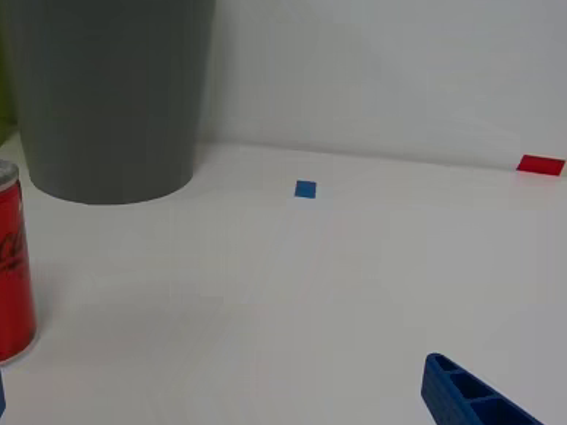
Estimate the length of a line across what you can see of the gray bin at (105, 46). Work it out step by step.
True span ≈ 16.2 cm
Edges: (4, 50), (206, 62)
Span in the image = √((206 − 4)² + (62 − 50)²) = 202 px
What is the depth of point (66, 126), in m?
0.456
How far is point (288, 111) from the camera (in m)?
0.622
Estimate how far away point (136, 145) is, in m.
0.471
